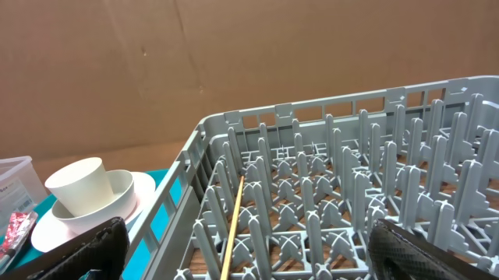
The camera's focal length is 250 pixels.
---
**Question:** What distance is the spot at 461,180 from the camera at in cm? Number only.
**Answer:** 25.4

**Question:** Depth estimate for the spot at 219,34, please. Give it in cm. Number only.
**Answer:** 54.0

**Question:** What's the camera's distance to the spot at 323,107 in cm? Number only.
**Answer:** 44.0

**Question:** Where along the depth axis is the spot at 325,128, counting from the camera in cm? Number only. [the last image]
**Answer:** 45.8

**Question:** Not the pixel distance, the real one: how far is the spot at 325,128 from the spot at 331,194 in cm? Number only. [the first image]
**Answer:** 13.7

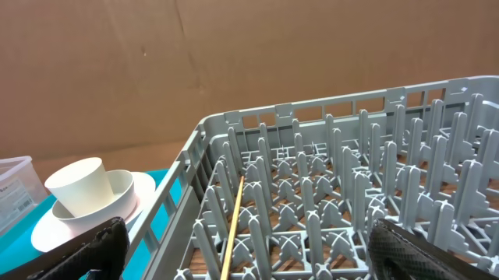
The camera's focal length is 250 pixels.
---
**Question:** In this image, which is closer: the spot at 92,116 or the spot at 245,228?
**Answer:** spot at 245,228

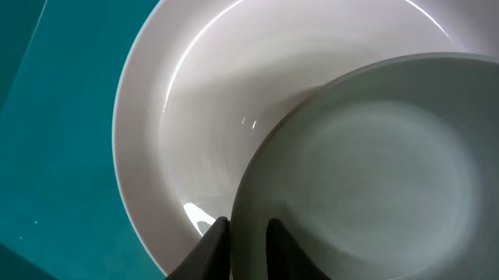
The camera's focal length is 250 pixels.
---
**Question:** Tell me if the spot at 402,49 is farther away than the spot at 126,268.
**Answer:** no

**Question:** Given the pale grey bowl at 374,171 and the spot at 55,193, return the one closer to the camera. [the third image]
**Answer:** pale grey bowl at 374,171

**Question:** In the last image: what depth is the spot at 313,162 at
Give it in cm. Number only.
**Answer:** 11.7

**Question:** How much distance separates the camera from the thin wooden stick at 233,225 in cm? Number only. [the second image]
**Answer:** 31.0

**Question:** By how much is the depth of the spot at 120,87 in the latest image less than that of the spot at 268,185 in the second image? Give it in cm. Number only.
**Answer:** 24.1

